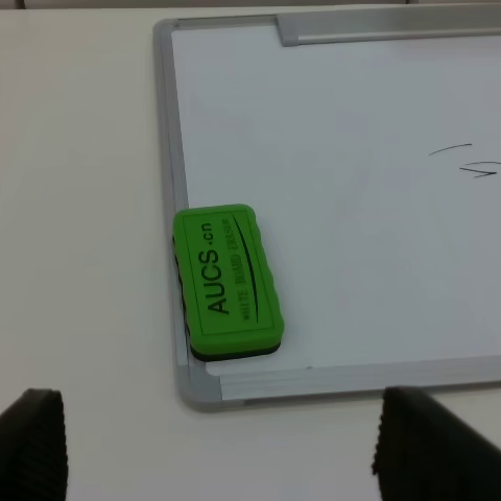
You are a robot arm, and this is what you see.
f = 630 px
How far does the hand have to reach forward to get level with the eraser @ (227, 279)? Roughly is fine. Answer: 0.26 m.
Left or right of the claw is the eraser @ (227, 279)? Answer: Right.
